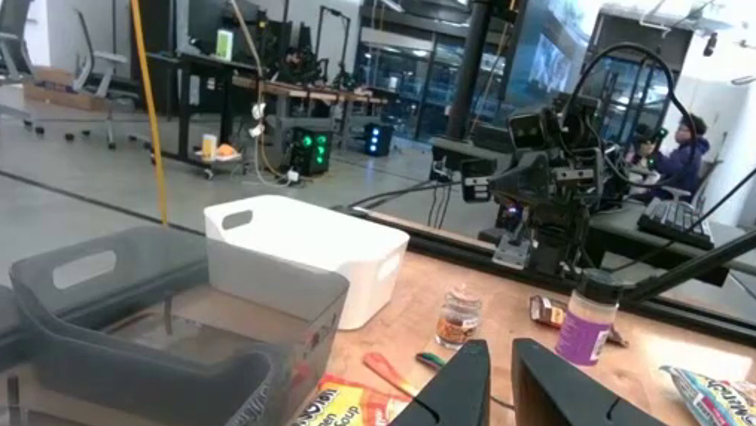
**In a mirrored copy of this image, which would be further right, the jar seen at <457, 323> or the packet seen at <749, 420>?**
the jar

**In the camera's view, should the gripper head right or left to get from the jar to the packet seen at <749, 420>?**
right

**Reading the picture downward from its upper edge, which comes last, the packet seen at <749, 420> or the jar?**
the packet

